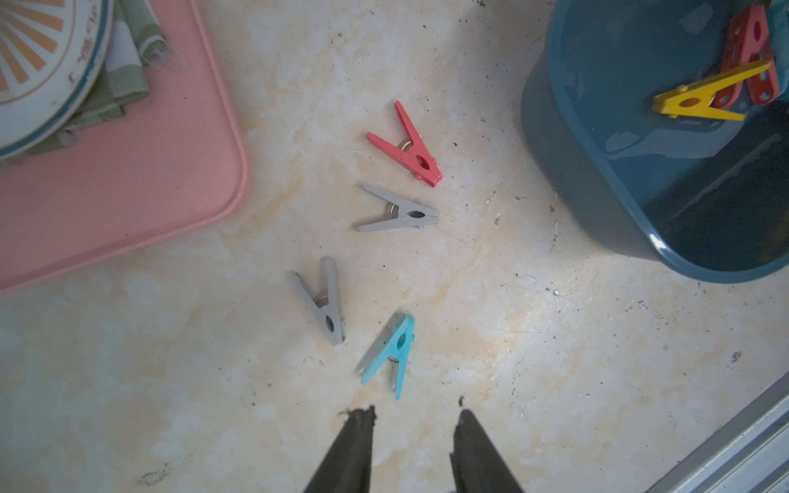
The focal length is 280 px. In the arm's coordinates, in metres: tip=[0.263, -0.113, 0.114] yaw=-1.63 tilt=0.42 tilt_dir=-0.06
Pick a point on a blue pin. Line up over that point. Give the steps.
Blue pin: pixel (390, 355)
Going straight down, the gripper lands at: (403, 331)
Offset right in the picture: about -0.009 m
Offset up in the picture: about -0.016 m
Picture right, in the arm's axes = (cos(yaw), sin(yaw)) = (cos(-1.63), sin(-1.63)) = (-0.059, -0.998)
Picture up, in the arm's axes = (-sin(yaw), cos(yaw)) = (0.998, -0.059)
Move = offset right * picture right + offset up * picture up = -0.009 * (-0.059, -0.998) + (-0.016) * (0.998, -0.059) = (-0.015, 0.010) m
Target = tip + move = (0.263, -0.113) + (-0.015, 0.010) = (0.248, -0.103) m
Distance to move = sqrt((-0.015)^2 + 0.010^2) = 0.018 m
Lined up before the move (within 0.02 m)? 0.018 < 0.02, so yes
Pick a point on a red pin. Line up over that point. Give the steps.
Red pin: pixel (407, 143)
Going straight down, the gripper lands at: (403, 331)
Offset right in the picture: about 0.004 m
Offset up in the picture: about 0.118 m
Picture right, in the arm's axes = (cos(yaw), sin(yaw)) = (cos(-1.63), sin(-1.63)) = (-0.059, -0.998)
Picture up, in the arm's axes = (-sin(yaw), cos(yaw)) = (0.998, -0.059)
Move = offset right * picture right + offset up * picture up = 0.004 * (-0.059, -0.998) + 0.118 * (0.998, -0.059) = (0.118, -0.011) m
Target = tip + move = (0.263, -0.113) + (0.118, -0.011) = (0.381, -0.124) m
Distance to move = sqrt(0.118^2 + (-0.011)^2) = 0.119 m
Lined up before the move (within 0.02 m)? 0.119 >= 0.02, so no
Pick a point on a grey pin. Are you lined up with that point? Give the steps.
Grey pin: pixel (326, 302)
Going straight down, the gripper lands at: (403, 331)
Offset right in the picture: about -0.053 m
Offset up in the picture: about 0.018 m
Picture right, in the arm's axes = (cos(yaw), sin(yaw)) = (cos(-1.63), sin(-1.63)) = (-0.059, -0.998)
Picture up, in the arm's axes = (-sin(yaw), cos(yaw)) = (0.998, -0.059)
Move = offset right * picture right + offset up * picture up = -0.053 * (-0.059, -0.998) + 0.018 * (0.998, -0.059) = (0.021, 0.052) m
Target = tip + move = (0.263, -0.113) + (0.021, 0.052) = (0.284, -0.061) m
Distance to move = sqrt(0.021^2 + 0.052^2) = 0.056 m
Lined up (within 0.02 m)? 0.056 >= 0.02, so no
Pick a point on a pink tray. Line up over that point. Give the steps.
Pink tray: pixel (128, 171)
Going straight down, the gripper lands at: (403, 331)
Offset right in the picture: about -0.186 m
Offset up in the picture: about 0.104 m
Picture right, in the arm's axes = (cos(yaw), sin(yaw)) = (cos(-1.63), sin(-1.63)) = (-0.059, -0.998)
Picture up, in the arm's axes = (-sin(yaw), cos(yaw)) = (0.998, -0.059)
Move = offset right * picture right + offset up * picture up = -0.186 * (-0.059, -0.998) + 0.104 * (0.998, -0.059) = (0.115, 0.179) m
Target = tip + move = (0.263, -0.113) + (0.115, 0.179) = (0.378, 0.066) m
Distance to move = sqrt(0.115^2 + 0.179^2) = 0.213 m
Lined up before the move (within 0.02 m)? 0.213 >= 0.02, so no
